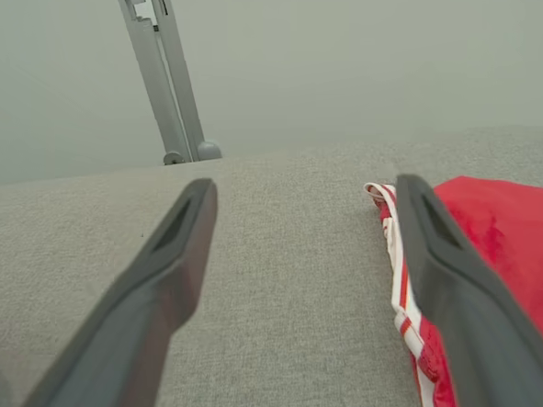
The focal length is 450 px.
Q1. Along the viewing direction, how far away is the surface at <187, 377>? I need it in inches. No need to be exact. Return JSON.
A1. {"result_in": 10}

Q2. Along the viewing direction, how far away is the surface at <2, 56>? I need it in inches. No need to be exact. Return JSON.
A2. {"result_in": 29}

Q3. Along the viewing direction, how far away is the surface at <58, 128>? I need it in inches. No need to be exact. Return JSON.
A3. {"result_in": 31}

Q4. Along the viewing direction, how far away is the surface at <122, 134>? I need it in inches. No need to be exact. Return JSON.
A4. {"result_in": 31}

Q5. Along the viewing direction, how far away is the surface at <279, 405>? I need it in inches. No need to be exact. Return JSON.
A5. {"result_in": 10}

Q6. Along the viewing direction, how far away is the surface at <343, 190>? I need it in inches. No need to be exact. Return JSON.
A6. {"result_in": 15}

